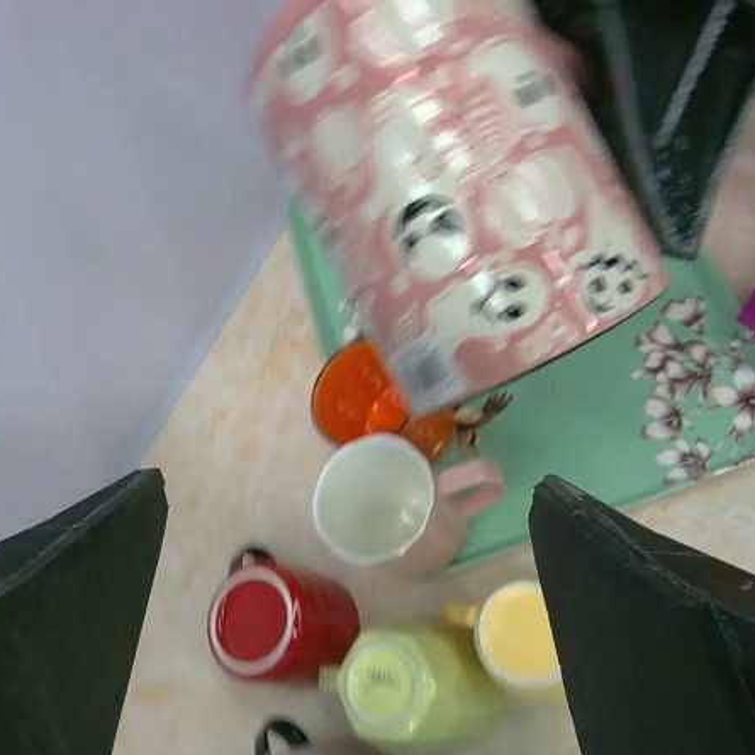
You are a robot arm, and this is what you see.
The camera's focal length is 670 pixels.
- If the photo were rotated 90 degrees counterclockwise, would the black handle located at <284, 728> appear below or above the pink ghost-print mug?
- below
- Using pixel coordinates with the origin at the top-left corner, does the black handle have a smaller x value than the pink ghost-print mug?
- yes
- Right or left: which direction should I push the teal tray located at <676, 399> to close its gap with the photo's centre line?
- left
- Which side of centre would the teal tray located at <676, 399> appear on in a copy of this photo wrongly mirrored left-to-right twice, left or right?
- right
